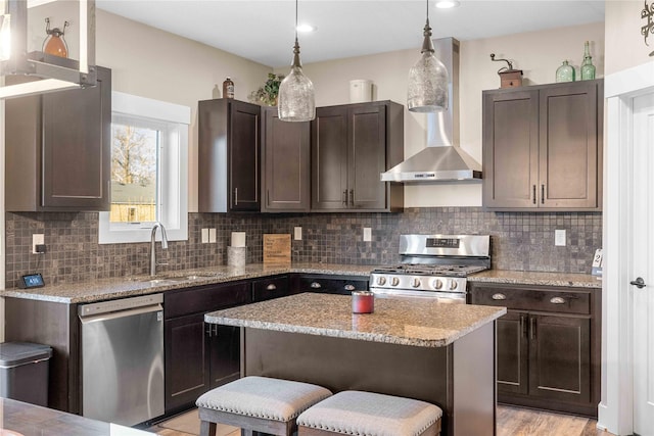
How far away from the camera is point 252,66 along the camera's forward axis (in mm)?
5816

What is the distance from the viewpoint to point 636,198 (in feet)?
12.4

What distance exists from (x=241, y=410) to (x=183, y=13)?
121 inches

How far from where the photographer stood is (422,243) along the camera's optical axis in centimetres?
530

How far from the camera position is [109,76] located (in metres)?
3.96

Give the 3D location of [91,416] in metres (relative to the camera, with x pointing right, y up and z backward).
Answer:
(-1.31, -1.10, -3.46)

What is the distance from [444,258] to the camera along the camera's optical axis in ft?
17.0

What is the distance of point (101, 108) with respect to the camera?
12.8 ft

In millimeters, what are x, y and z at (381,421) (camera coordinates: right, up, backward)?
(194, -723, -2205)

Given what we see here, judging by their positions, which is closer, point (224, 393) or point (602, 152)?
point (224, 393)

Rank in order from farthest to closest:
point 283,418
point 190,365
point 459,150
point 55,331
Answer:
point 459,150 > point 190,365 > point 55,331 > point 283,418

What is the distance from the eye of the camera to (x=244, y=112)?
521 centimetres

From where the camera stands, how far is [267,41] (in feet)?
16.9

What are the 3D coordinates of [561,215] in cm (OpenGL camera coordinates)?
(179, 2, -473)

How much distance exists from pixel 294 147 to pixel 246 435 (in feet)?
10.0

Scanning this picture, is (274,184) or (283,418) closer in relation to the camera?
(283,418)

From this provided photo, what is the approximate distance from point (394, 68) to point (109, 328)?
3.32 metres

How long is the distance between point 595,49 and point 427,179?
61.4 inches

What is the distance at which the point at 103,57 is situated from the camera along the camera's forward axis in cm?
433

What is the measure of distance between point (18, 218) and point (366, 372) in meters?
2.41

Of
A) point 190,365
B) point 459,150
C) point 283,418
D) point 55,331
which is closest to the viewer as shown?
point 283,418

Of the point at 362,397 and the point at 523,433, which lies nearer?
the point at 362,397

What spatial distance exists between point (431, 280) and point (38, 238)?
105 inches
